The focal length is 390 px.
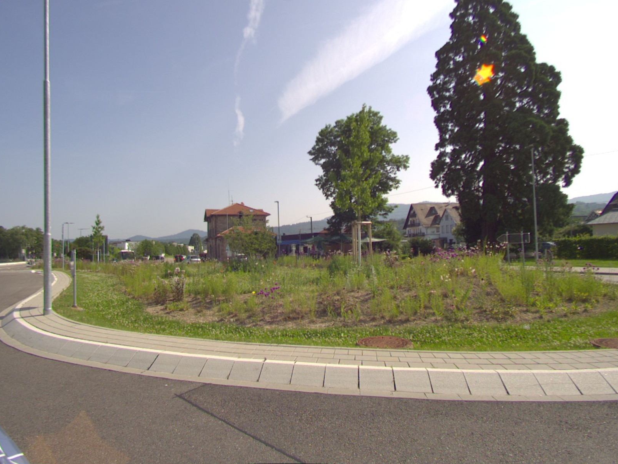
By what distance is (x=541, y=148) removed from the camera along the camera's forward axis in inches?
1402

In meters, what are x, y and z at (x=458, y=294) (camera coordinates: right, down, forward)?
(2.94, 1.20, 7.76)

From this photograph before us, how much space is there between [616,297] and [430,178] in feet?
103

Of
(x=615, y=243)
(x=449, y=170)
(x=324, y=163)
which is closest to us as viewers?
(x=615, y=243)

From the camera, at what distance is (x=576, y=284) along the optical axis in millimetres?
9470

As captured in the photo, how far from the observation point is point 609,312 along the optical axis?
7.75 m

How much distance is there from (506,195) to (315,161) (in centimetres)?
1955

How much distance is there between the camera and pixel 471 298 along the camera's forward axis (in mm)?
7793

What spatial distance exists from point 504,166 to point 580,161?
634cm

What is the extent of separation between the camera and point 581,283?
941 cm

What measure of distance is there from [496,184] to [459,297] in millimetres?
34536

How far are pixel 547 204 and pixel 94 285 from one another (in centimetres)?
3425

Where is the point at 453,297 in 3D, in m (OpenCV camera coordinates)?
(2.86, 1.25, 7.81)

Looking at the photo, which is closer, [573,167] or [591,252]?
[591,252]

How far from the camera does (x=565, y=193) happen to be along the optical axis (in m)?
33.2

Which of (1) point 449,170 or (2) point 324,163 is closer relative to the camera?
(1) point 449,170

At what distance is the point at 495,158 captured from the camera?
35379 millimetres

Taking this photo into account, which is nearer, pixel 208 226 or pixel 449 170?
pixel 449 170

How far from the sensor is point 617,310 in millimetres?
8009

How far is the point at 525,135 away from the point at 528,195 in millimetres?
6393

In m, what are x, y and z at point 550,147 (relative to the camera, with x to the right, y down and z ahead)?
(20.49, -6.97, 33.80)

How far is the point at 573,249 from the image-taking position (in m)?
33.0

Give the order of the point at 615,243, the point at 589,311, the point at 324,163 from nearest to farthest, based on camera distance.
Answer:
the point at 589,311 < the point at 615,243 < the point at 324,163
